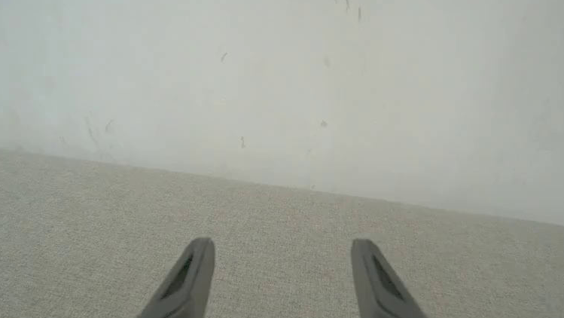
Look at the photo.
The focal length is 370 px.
Operator: Of the two, pixel (443, 240) and pixel (362, 107), which one is farther back? Use a full sentence.
Robot: Between pixel (443, 240) and pixel (362, 107), the object deeper in the scene is pixel (362, 107).
Operator: From where this photo was taken, how far away is pixel (59, 163) in inches? Use a full sentence.
Robot: Pixel (59, 163) sits 18.9 in from the camera.
Operator: Pixel (111, 37) nearer to the lens than pixel (467, 244)? Yes or no?
Robot: no
Operator: Tell me how much more distant pixel (222, 100) is than pixel (494, 53). (Unit: inches) Use a full sentence.
Robot: Compared with pixel (494, 53), pixel (222, 100) is farther from the lens by 3.3 in.
Operator: Judging from the image, how far is pixel (111, 37) from pixel (494, 53) in inches? Use a full sentence.
Robot: The estimated distance from pixel (494, 53) to pixel (111, 37) is 20.3 in.
Operator: Now find how far pixel (443, 240) is from pixel (467, 244). (Unit: inches) Use a full sentence.
Robot: The 3D distance between pixel (467, 244) and pixel (443, 240) comes to 1.0 in.
Operator: If you measured straight from pixel (59, 163) to pixel (362, 107) with a ruler, what would you get in inches? Use a full sentence.
Robot: Pixel (59, 163) and pixel (362, 107) are 16.3 in apart.
